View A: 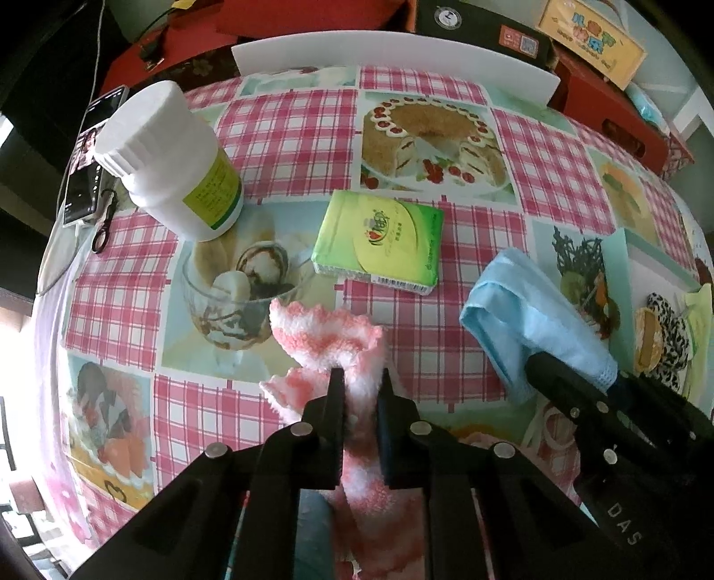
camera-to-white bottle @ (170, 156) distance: 0.088 m
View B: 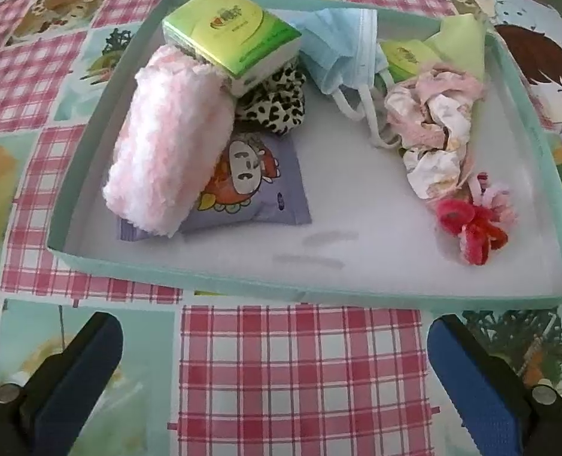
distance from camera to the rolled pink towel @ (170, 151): 0.141 m
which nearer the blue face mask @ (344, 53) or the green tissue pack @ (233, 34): the green tissue pack
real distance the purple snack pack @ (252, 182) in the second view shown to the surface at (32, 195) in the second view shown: 0.151 m
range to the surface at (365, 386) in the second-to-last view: 0.101 m
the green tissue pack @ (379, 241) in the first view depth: 0.134 m
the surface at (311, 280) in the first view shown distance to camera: 0.155 m
